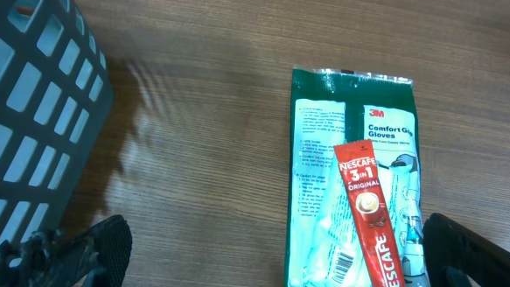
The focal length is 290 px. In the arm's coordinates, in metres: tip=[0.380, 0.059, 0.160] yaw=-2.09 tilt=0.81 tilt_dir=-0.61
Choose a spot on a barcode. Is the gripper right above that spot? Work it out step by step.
Barcode: at (345, 260)
Spot straight below the gripper: (259, 232)
Offset right in the image ≈ 0.067 m
Offset up in the image ≈ -0.020 m
Image right, in the arm's axes = (cos(yaw), sin(yaw)) = (cos(-2.09), sin(-2.09)) = (-0.496, -0.868)
Image up, in the arm's axes = (-sin(yaw), cos(yaw)) = (0.868, -0.496)
Move = offset right × image right + offset up × image up = 0.067 × (-0.496, -0.868) + (-0.020) × (0.868, -0.496) = (-0.051, -0.048) m
Goal = tip + move = (0.380, 0.059) + (-0.051, -0.048) = (0.329, 0.011) m
Distance to move = √((-0.051)² + (-0.048)²) = 0.070 m
Lined up (within 0.02 m)? 0.070 ≥ 0.02, so no
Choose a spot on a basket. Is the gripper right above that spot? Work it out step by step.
Basket: at (55, 90)
Spot straight below the gripper: (259, 232)
Offset right in the image ≈ -0.136 m
Offset up in the image ≈ 0.083 m
Image right, in the arm's axes = (cos(yaw), sin(yaw)) = (cos(-2.09), sin(-2.09)) = (-0.496, -0.868)
Image up, in the arm's axes = (-sin(yaw), cos(yaw)) = (0.868, -0.496)
Move = offset right × image right + offset up × image up = -0.136 × (-0.496, -0.868) + 0.083 × (0.868, -0.496) = (0.140, 0.077) m
Goal = tip + move = (0.380, 0.059) + (0.140, 0.077) = (0.520, 0.136) m
Distance to move = √(0.140² + 0.077²) = 0.160 m
Lined up (within 0.02 m)? 0.160 ≥ 0.02, so no
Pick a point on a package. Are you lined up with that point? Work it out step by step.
Package: at (352, 107)
Spot straight below the gripper: (259, 232)
Offset right in the image ≈ 0.092 m
Offset up in the image ≈ 0.122 m
Image right, in the arm's axes = (cos(yaw), sin(yaw)) = (cos(-2.09), sin(-2.09)) = (-0.496, -0.868)
Image up, in the arm's axes = (-sin(yaw), cos(yaw)) = (0.868, -0.496)
Move = offset right × image right + offset up × image up = 0.092 × (-0.496, -0.868) + 0.122 × (0.868, -0.496) = (0.060, -0.140) m
Goal = tip + move = (0.380, 0.059) + (0.060, -0.140) = (0.440, -0.081) m
Distance to move = √(0.060² + (-0.140)²) = 0.152 m
Lined up (within 0.02 m)? 0.152 ≥ 0.02, so no
